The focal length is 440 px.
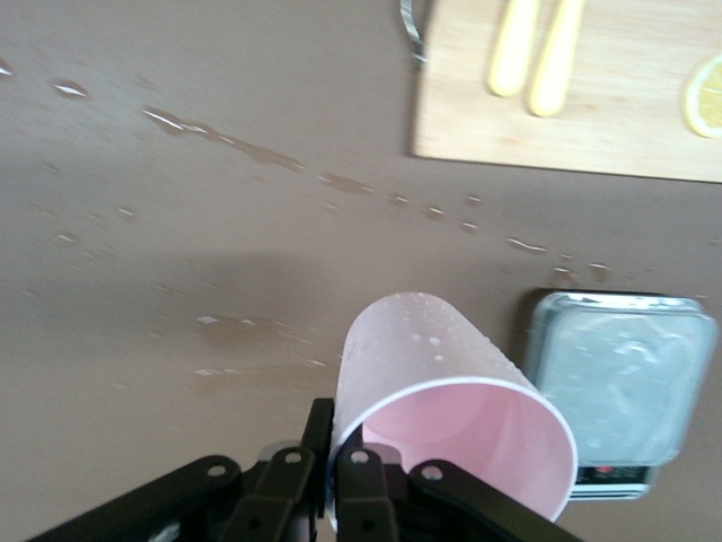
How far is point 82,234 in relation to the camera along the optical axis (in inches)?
12.51

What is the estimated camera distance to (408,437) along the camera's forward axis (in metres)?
0.194

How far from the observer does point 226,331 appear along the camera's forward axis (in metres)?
0.350

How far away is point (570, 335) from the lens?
1.108ft

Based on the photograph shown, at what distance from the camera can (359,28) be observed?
0.297 m

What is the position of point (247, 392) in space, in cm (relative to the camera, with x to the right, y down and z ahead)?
(-9.8, 9.8, 36.7)

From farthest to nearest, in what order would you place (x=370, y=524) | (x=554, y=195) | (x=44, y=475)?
(x=44, y=475) → (x=554, y=195) → (x=370, y=524)

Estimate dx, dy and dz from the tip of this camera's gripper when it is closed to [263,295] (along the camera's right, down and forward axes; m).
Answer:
(-0.069, -0.047, 0.180)

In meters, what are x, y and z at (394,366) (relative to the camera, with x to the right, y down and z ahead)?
(0.010, 0.029, 0.140)

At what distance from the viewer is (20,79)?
0.939 ft

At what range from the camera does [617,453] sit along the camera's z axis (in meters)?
0.375

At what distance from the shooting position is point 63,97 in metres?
0.291

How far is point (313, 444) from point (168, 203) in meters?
0.249

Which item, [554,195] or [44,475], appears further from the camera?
[44,475]

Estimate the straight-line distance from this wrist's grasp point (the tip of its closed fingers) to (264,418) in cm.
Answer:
23.2

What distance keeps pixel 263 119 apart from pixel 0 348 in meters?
0.269

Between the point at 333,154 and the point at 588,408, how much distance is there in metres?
0.289

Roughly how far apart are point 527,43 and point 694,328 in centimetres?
25.6

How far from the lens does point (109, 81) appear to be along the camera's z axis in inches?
11.48

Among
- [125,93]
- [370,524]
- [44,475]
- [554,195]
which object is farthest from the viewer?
[44,475]

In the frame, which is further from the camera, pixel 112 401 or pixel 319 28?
pixel 112 401

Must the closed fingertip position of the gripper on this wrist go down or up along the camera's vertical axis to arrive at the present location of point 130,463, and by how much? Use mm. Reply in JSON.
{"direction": "down", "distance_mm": 100}

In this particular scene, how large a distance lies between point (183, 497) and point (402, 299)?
122 mm

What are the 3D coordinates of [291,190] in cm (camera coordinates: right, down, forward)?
(-5.4, -6.3, 32.4)

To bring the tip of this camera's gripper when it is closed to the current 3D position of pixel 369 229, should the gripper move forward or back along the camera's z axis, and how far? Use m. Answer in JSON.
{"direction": "forward", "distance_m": 0.174}

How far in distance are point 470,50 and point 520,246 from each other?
15.3cm

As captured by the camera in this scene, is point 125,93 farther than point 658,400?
No
